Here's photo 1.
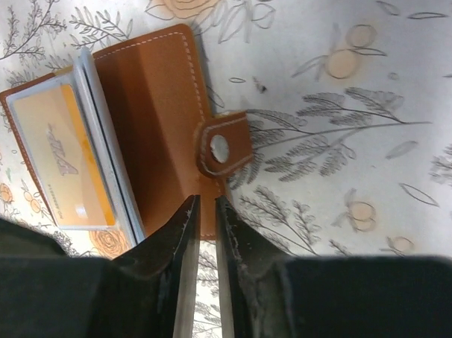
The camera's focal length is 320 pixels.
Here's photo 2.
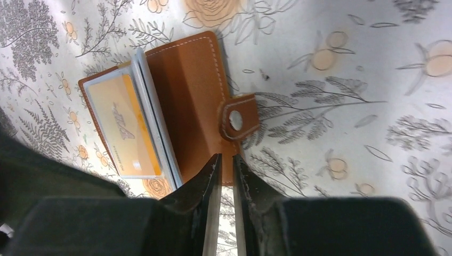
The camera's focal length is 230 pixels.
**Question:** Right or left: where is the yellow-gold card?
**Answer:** Left

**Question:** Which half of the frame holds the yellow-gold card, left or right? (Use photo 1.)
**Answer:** Left

